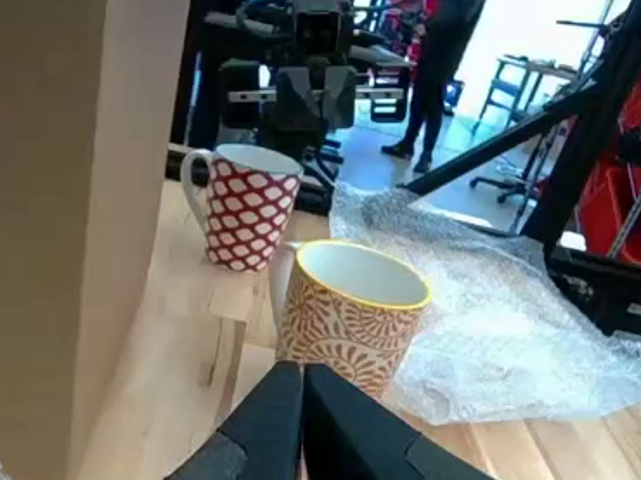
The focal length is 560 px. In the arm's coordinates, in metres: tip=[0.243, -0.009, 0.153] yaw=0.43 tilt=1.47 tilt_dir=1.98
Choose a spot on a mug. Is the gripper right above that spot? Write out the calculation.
Mug: at (253, 172)
Spot straight below the gripper: below the picture
Gap right in the picture ~ -0.002 m
Gap up in the picture ~ 0.385 m
Picture right, in the arm's axes = (cos(yaw), sin(yaw)) = (cos(0.43), sin(0.43)) = (0.909, 0.417)
Picture up, in the arm's axes = (-sin(yaw), cos(yaw)) = (-0.417, 0.909)
Move = gap right * picture right + gap up * picture up = -0.002 * (0.909, 0.417) + 0.385 * (-0.417, 0.909) = (-0.162, 0.349) m
New position = tip + move = (0.243, -0.009) + (-0.162, 0.349) = (0.081, 0.340) m
Distance to move = sqrt((-0.162)**2 + 0.349**2) = 0.385 m
Lined up (within 0.02 m)? 0.385 >= 0.02, so no
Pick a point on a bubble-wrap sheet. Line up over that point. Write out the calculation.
Bubble-wrap sheet: at (511, 357)
Spot straight below the gripper: below the picture
Gap right in the picture ~ 0.232 m
Gap up in the picture ~ 0.298 m
Picture right, in the arm's axes = (cos(yaw), sin(yaw)) = (cos(0.43), sin(0.43)) = (0.909, 0.417)
Picture up, in the arm's axes = (-sin(yaw), cos(yaw)) = (-0.417, 0.909)
Move = gap right * picture right + gap up * picture up = 0.232 * (0.909, 0.417) + 0.298 * (-0.417, 0.909) = (0.087, 0.368) m
New position = tip + move = (0.243, -0.009) + (0.087, 0.368) = (0.330, 0.359) m
Distance to move = sqrt(0.087**2 + 0.368**2) = 0.378 m
Lined up to begin with (within 0.02 m)? 0.378 >= 0.02, so no
